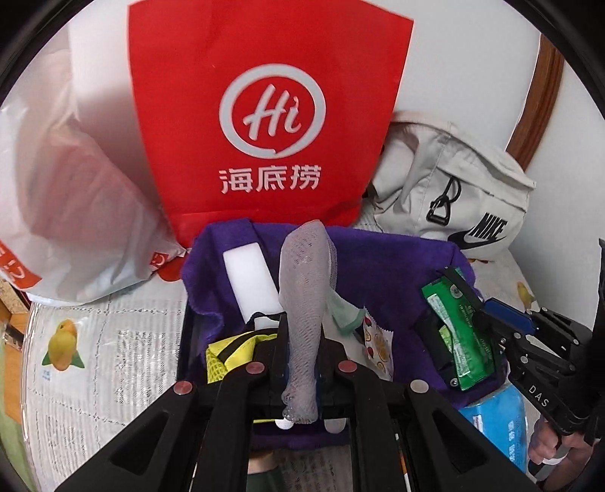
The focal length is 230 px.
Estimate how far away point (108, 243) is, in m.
0.161
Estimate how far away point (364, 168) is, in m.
0.221
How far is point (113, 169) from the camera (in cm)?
15.4
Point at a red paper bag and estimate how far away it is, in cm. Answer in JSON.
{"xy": [264, 114], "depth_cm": 15.5}
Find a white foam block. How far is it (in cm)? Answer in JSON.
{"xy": [249, 280], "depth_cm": 16.9}
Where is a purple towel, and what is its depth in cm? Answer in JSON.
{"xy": [397, 261], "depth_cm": 27.6}
